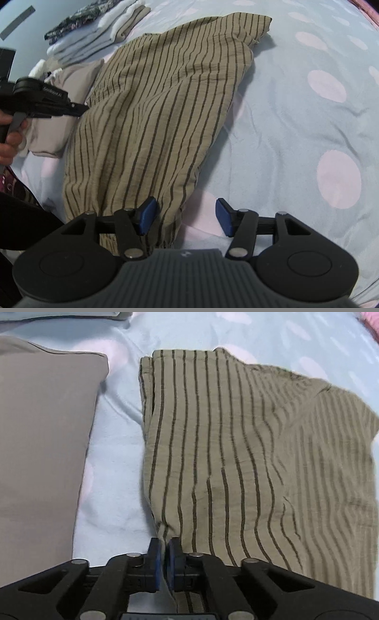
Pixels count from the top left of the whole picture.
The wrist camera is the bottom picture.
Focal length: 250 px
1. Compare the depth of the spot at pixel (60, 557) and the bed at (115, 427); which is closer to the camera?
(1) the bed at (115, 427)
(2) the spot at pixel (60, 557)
2
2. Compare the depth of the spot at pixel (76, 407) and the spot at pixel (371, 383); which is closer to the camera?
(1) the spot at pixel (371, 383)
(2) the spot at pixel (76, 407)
2
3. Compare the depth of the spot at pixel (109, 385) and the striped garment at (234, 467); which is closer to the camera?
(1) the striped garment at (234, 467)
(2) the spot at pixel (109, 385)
1
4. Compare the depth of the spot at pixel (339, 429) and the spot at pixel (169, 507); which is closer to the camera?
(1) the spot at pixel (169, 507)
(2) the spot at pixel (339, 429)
1
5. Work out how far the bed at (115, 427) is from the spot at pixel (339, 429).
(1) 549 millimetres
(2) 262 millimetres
2
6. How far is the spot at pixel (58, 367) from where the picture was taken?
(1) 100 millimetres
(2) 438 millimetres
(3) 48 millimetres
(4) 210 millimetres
4
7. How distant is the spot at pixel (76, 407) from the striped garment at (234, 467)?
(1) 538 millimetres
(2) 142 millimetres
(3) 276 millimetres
2
